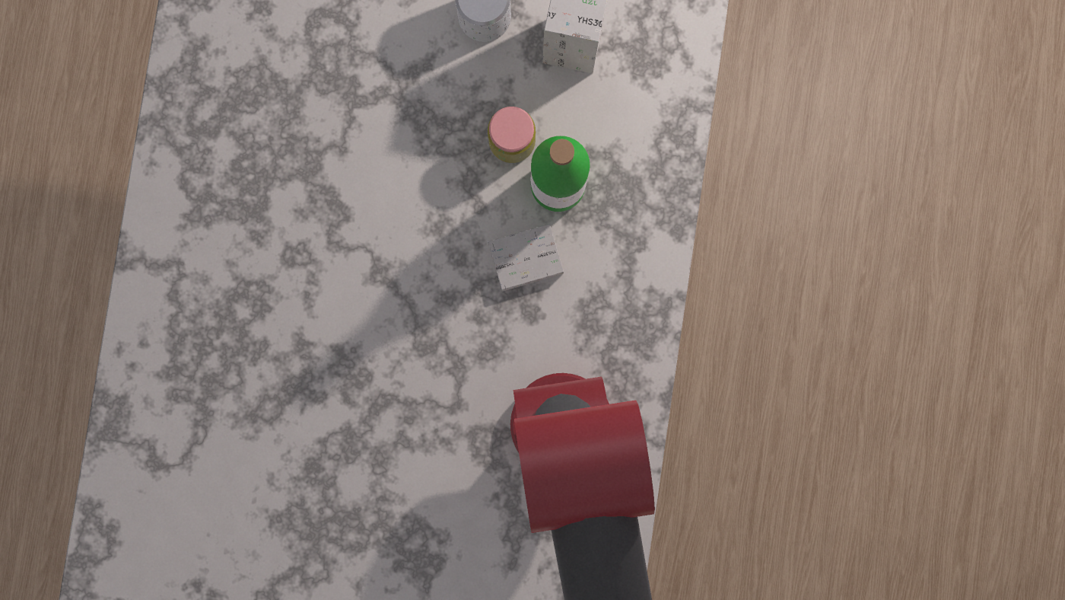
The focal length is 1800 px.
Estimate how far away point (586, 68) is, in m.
2.496
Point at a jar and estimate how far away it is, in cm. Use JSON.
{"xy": [511, 135], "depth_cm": 241.2}
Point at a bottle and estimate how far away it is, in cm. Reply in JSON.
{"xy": [559, 173], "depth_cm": 227.4}
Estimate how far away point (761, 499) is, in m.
3.341
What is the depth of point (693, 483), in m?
3.343
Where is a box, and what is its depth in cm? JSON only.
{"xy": [573, 33], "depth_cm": 231.4}
